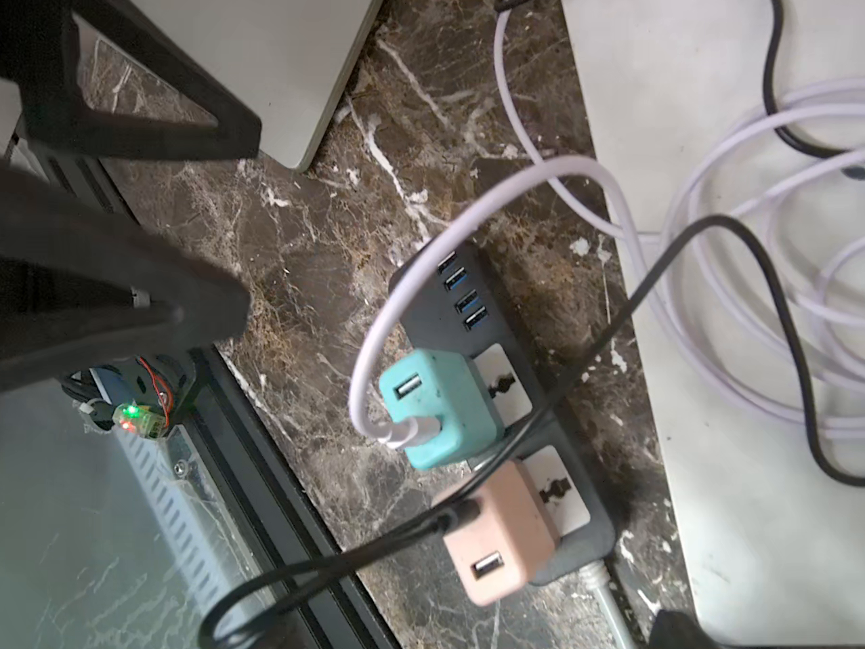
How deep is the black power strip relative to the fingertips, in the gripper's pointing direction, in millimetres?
143 millimeters.

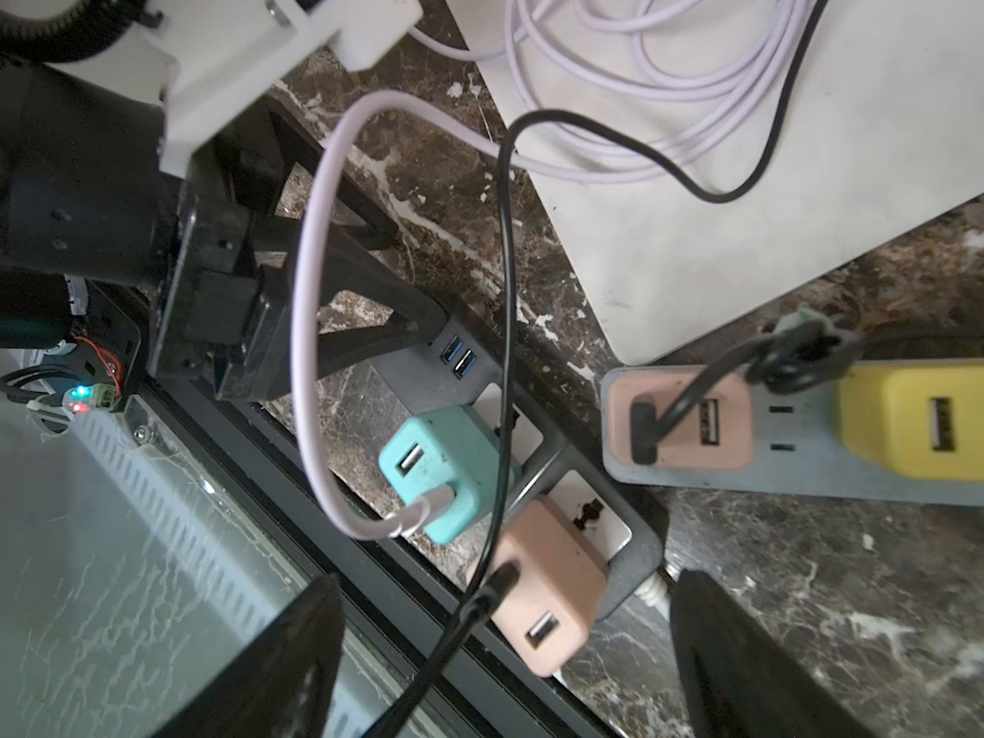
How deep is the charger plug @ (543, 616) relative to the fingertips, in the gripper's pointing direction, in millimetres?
31 millimeters.

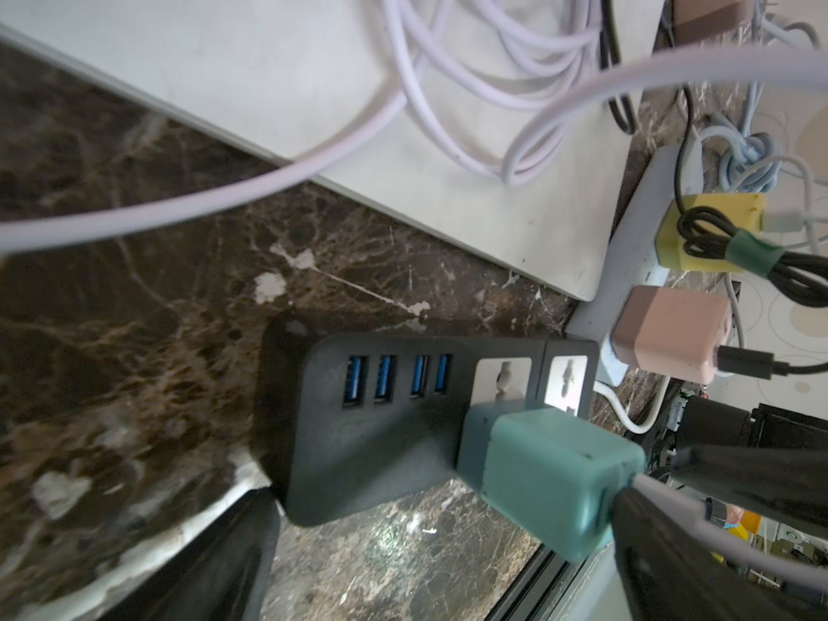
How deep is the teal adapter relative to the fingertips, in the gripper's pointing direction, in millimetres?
6 millimeters.

